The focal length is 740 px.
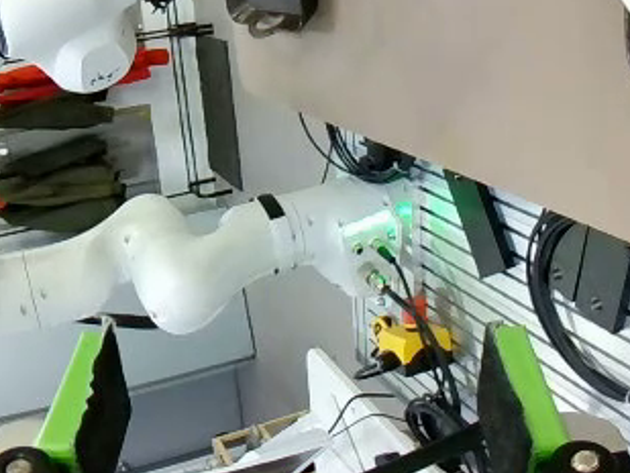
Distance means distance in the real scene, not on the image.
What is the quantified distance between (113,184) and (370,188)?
11.590 ft

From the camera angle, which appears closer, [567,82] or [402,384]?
[567,82]

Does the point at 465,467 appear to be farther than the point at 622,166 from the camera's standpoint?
Yes

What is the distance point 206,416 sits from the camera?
4.82 meters

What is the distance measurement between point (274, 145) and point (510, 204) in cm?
281.7

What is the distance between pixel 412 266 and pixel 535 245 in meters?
0.29

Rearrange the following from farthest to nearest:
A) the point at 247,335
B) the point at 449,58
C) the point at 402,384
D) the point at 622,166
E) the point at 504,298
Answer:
the point at 247,335 > the point at 402,384 > the point at 504,298 > the point at 449,58 > the point at 622,166

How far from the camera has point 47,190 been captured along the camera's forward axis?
4236mm

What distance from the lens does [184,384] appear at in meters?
4.77

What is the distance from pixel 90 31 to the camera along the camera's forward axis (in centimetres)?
61.3

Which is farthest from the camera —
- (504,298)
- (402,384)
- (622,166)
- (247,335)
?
(247,335)

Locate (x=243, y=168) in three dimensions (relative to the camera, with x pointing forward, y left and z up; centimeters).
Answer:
(415.0, 40.2, 38.3)

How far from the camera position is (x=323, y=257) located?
1.07 m

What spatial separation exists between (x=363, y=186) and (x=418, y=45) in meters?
0.41

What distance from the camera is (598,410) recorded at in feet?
2.53

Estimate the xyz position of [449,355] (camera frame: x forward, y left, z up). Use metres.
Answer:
(1.030, -0.190, -0.171)

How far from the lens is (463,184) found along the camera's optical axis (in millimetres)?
893

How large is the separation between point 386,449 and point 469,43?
2.527 ft

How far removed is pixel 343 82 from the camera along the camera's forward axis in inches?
32.74

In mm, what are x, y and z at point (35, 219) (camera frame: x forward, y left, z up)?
(4249, 1679, 80)

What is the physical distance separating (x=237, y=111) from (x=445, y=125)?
3452 millimetres

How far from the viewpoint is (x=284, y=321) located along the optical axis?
410.6cm

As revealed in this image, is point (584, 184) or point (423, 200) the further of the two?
point (423, 200)
